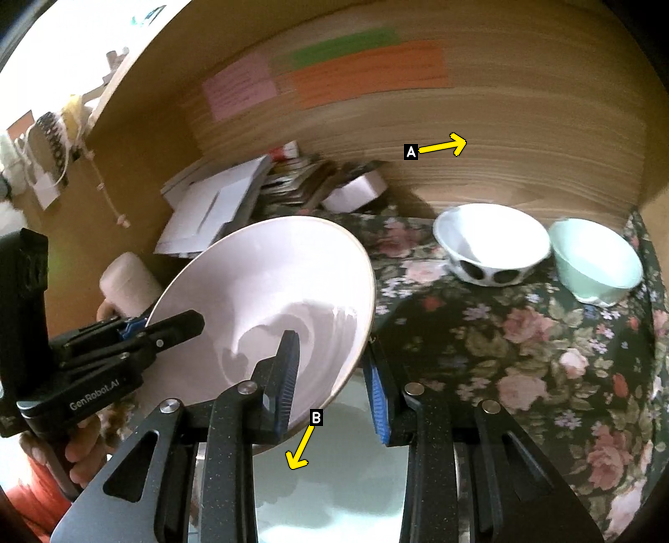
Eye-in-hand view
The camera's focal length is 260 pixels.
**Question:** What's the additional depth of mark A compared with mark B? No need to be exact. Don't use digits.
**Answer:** four inches

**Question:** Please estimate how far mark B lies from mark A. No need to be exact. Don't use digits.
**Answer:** sixteen inches

